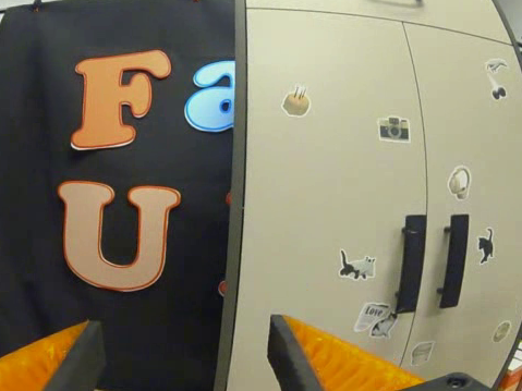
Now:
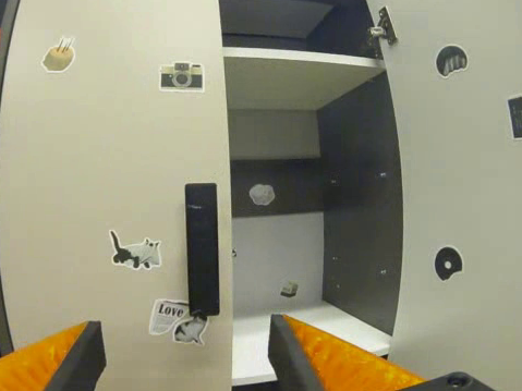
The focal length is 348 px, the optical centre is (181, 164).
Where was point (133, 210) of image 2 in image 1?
[357, 234]
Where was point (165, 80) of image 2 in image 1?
[382, 131]
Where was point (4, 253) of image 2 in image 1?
[246, 267]
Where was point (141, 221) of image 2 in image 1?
[362, 242]
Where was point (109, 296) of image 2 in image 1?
[331, 301]
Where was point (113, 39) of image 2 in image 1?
[340, 91]
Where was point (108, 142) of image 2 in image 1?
[343, 178]
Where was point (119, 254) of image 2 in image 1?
[345, 268]
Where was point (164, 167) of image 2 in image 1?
[382, 201]
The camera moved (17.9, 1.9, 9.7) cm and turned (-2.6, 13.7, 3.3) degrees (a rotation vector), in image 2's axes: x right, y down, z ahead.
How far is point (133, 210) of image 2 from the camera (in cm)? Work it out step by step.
Same point in image 1: (357, 234)
Lens distortion: too large to triangulate
Depth by eye ≈ 34.7 cm
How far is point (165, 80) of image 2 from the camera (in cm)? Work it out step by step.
Same point in image 1: (382, 131)
Lens distortion: too large to triangulate
Depth by eye ≈ 36.6 cm
